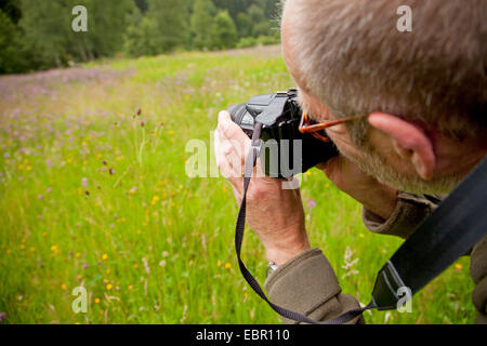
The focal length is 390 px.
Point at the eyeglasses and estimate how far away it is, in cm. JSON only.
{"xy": [321, 125], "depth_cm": 43.8}
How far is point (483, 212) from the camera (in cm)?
34.8
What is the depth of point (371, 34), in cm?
34.3
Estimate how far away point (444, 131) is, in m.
0.367
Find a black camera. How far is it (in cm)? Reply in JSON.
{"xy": [281, 134], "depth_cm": 50.5}
